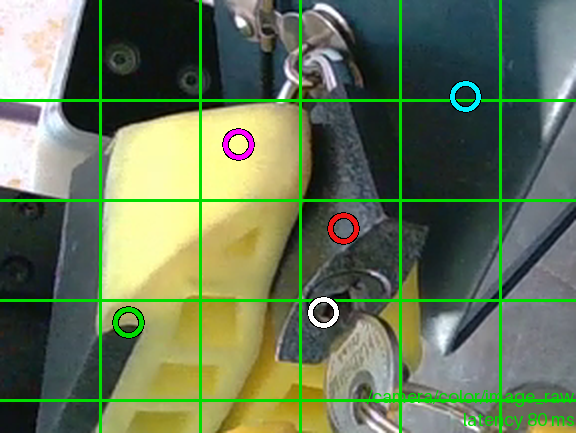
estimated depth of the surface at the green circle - 11.6cm
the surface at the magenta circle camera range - 11.4cm
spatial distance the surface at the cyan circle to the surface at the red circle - 2.8cm
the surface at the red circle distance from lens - 10.4cm
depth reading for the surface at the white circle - 11.4cm
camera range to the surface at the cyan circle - 11.3cm
